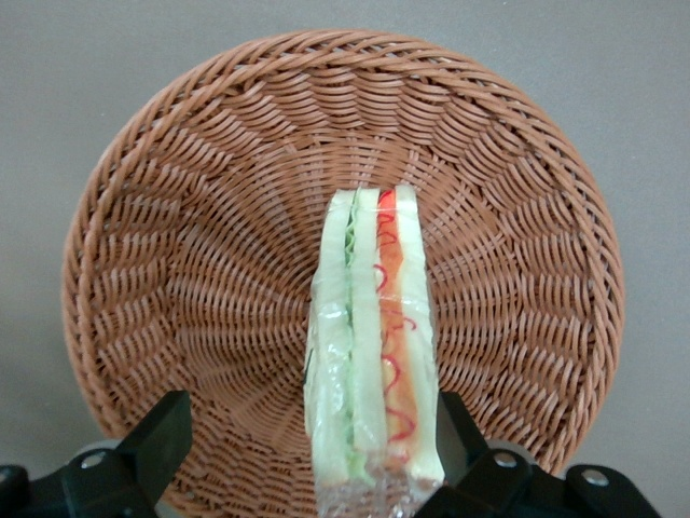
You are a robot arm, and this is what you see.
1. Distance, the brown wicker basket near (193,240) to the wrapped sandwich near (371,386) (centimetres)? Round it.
approximately 15 cm
